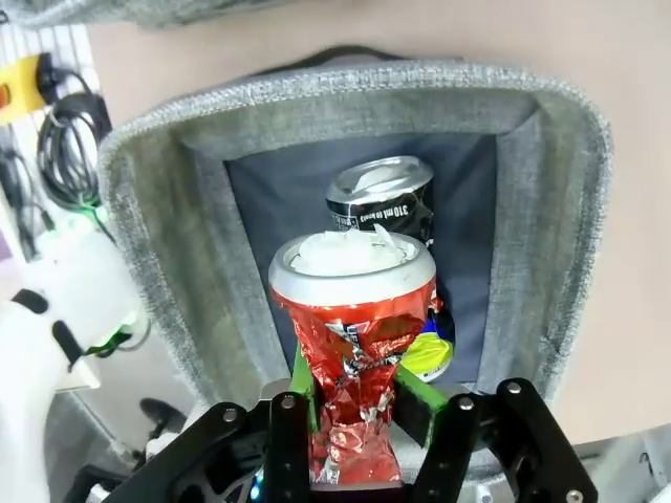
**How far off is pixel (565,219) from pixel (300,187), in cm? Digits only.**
15.1

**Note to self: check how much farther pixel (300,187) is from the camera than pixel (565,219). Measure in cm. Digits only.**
6.1

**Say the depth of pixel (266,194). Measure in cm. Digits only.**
23.2

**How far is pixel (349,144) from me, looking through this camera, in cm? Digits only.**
20.7

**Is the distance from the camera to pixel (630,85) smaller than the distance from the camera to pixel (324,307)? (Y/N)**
N

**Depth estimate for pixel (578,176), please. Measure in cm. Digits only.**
14.2

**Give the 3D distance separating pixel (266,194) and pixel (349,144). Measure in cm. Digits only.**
6.1

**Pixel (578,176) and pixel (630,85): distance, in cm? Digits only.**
9.8

